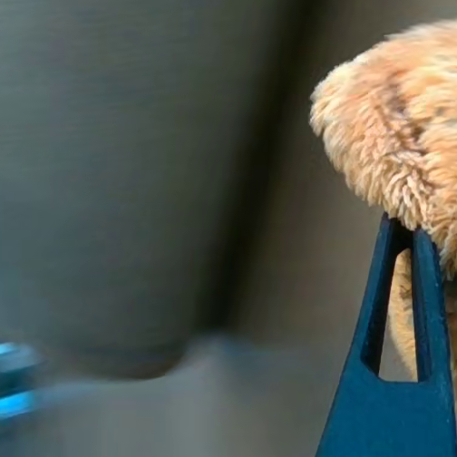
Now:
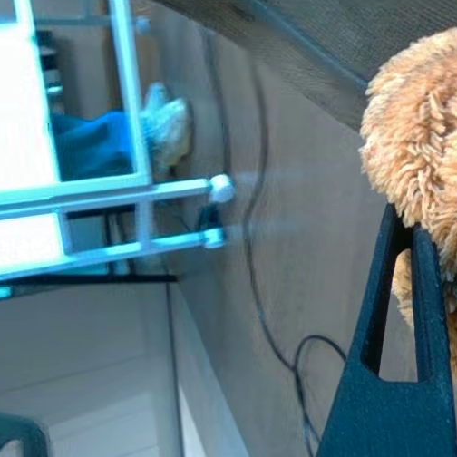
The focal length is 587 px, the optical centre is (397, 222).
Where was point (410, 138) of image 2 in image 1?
moved
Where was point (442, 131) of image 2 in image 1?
moved
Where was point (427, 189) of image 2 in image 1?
moved
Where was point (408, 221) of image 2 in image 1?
on the gripper
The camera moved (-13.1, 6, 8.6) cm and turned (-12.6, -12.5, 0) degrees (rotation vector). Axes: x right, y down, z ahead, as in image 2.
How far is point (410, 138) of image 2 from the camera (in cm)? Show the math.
Match in image 1: it moved, so can't triangulate
Depth by eye ~ 11.1 cm
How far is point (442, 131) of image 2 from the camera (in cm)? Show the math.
Match in image 1: it moved, so can't triangulate
Depth by eye ~ 11.2 cm
